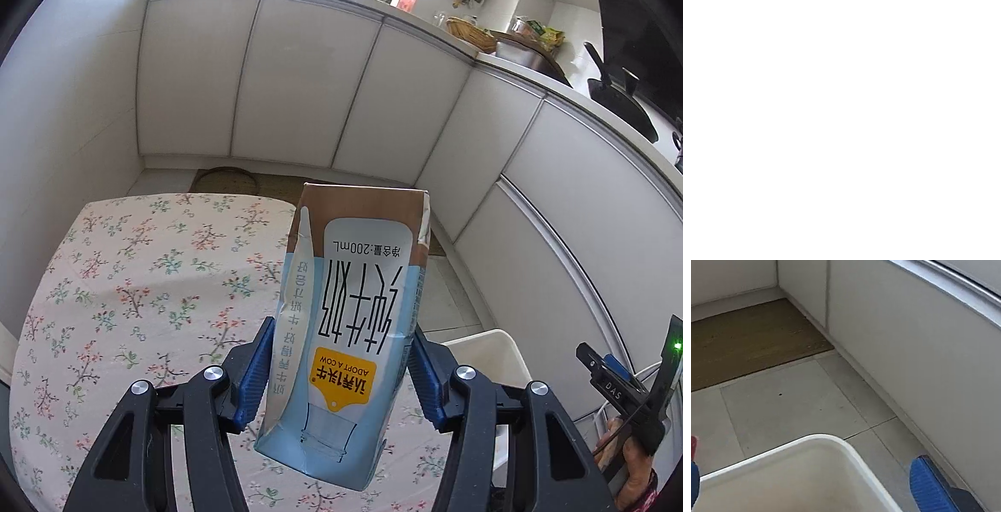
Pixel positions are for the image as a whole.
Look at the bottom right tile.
1. What's the camera depth reading for the point at (824,301)?
77.8 centimetres.
2. distance camera the point at (954,380)
46.3 centimetres.
3. Please estimate how far the point at (700,400) lies from the point at (893,435).
50.2 centimetres.
4. The point at (893,435) or the point at (987,434): which one is farther away from the camera?
The point at (893,435).
5. Between the point at (781,423) and the point at (724,283), which is nearer the lens?
The point at (781,423).
6. Please tell me the depth of the point at (700,400) as seen from the camera.
71.4 centimetres.
7. Estimate the true distance between the point at (954,380) and the point at (781,423).
41.1 centimetres.
